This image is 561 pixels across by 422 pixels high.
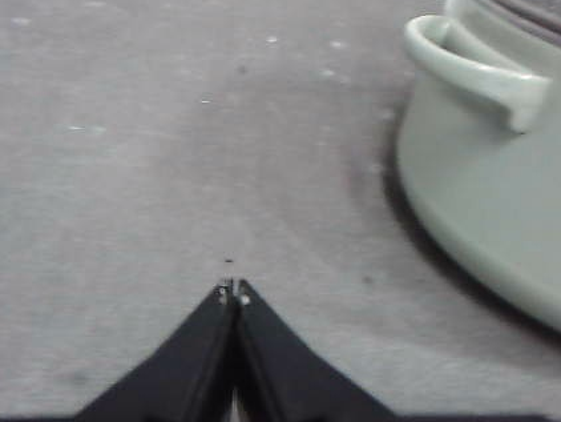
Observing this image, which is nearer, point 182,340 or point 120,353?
point 182,340

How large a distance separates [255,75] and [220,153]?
0.447ft

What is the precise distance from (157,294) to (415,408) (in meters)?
0.125

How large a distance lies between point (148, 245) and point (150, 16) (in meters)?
0.357

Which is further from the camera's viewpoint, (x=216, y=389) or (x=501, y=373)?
(x=501, y=373)

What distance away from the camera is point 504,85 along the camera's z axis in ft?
0.803

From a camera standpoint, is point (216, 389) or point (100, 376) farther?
point (100, 376)

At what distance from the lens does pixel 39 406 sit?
23.3 centimetres

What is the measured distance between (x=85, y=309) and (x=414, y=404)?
5.88 inches

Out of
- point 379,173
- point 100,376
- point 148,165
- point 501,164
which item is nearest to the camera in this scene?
point 100,376

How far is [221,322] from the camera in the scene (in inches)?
4.28

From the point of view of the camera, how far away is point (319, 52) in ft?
1.850

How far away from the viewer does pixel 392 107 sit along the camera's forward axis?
1.597 feet

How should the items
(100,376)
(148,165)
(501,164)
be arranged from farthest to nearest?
1. (148,165)
2. (501,164)
3. (100,376)

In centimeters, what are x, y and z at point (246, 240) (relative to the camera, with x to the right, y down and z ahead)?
(-1.9, 1.6, 33.1)

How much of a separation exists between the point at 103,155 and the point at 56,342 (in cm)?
15.4

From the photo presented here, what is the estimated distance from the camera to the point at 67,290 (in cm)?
28.3

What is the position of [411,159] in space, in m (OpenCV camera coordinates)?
(0.071, -0.029, 0.336)

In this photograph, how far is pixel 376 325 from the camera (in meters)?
0.294

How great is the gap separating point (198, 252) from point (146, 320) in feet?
0.175

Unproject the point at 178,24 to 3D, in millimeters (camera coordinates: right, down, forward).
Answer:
(-101, -186, 587)

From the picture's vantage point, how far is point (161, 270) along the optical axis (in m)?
0.302

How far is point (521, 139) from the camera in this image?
0.848 feet
